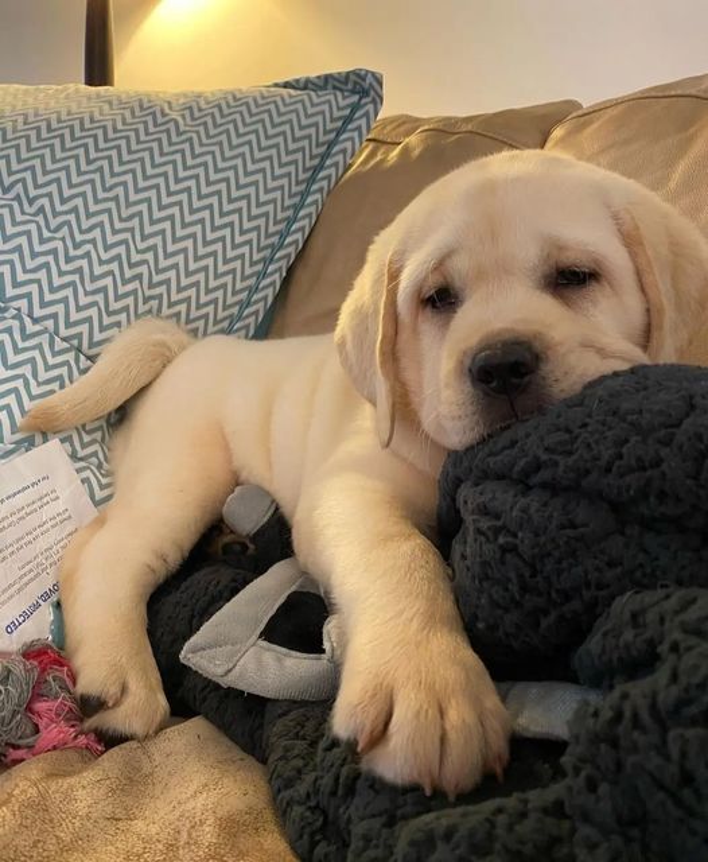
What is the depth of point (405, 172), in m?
0.778
